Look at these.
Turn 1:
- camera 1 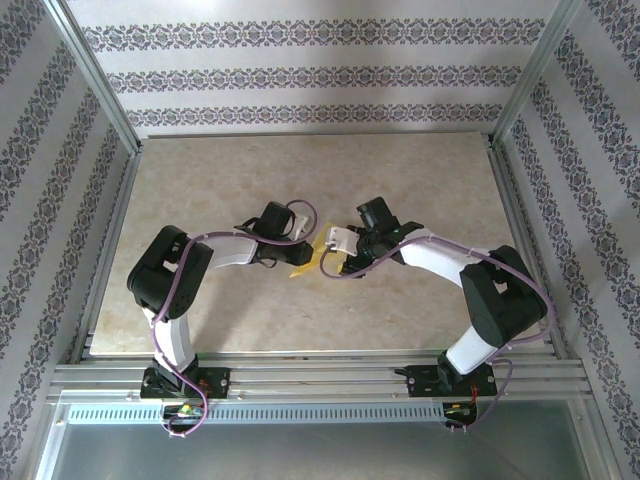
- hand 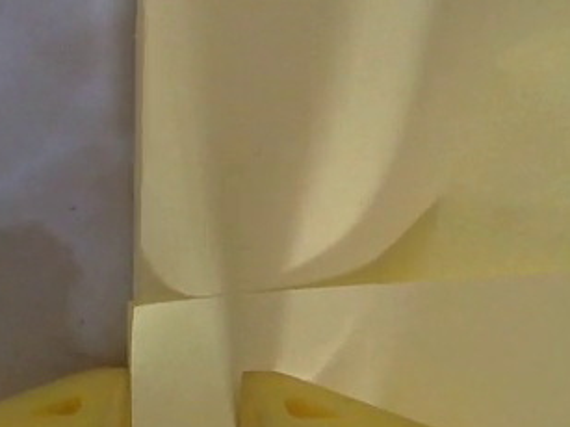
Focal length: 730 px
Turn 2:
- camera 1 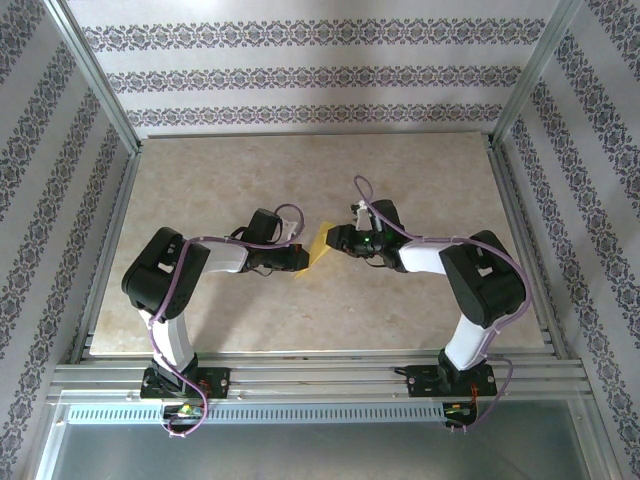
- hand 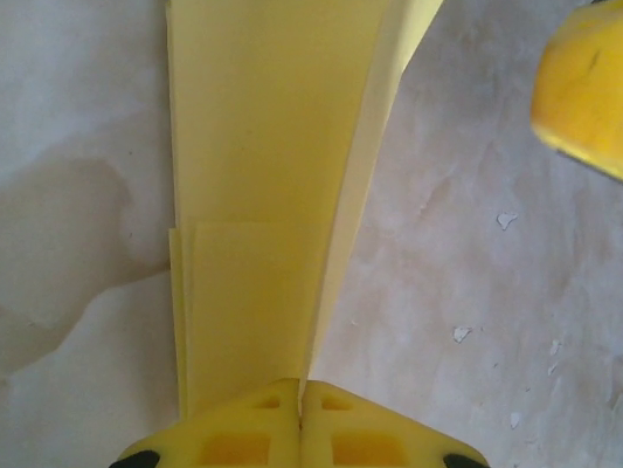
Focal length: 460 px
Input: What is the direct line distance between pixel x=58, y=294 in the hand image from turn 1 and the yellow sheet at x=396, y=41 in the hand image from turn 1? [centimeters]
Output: 6.4 centimeters
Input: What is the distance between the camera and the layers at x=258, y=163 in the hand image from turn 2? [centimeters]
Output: 9.1 centimeters
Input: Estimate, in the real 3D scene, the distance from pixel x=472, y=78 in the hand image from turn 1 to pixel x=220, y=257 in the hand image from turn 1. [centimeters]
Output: 5.3 centimeters
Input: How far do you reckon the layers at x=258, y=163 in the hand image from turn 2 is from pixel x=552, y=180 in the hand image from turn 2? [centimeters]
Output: 17.3 centimeters
